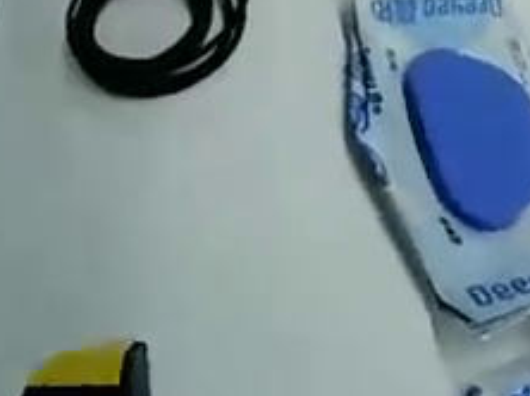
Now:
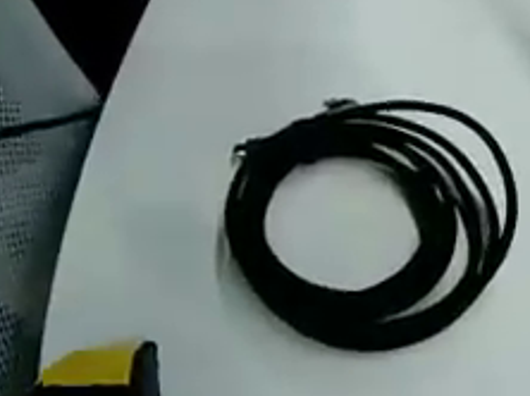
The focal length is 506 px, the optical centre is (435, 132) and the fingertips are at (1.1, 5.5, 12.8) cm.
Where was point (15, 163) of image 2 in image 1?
out of view
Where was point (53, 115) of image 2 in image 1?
out of view
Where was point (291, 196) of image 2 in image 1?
[115, 4]
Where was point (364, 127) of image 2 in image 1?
out of view
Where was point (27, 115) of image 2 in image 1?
out of view
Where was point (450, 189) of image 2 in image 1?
out of view
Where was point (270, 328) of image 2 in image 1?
[83, 83]
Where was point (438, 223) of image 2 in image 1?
[203, 17]
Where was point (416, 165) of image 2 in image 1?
out of view
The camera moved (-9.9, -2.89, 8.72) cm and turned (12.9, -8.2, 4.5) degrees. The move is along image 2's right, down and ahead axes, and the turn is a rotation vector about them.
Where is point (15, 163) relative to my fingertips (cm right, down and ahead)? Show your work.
Same point in image 1: out of view, so can't triangulate
Estimated depth ~ 17.0 cm
Right of the camera ~ -19.0 cm
Down from the camera ~ 1.4 cm
From the fingertips = (right, down, depth) - fingertips = (-19.0, 1.4, 17.0) - (1.1, 5.5, 12.8) = (-20.1, -4.1, 4.2) cm
Is that point where the fingertips would close? no
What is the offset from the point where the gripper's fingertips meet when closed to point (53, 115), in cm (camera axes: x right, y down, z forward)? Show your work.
Same point in image 1: out of view, so can't triangulate
Estimated depth ~ 20.2 cm
Right of the camera ~ -19.2 cm
Down from the camera ~ -0.9 cm
From the fingertips = (right, down, depth) - fingertips = (-19.2, -0.9, 20.2) - (1.1, 5.5, 12.8) = (-20.3, -6.4, 7.4) cm
Is that point where the fingertips would close? no
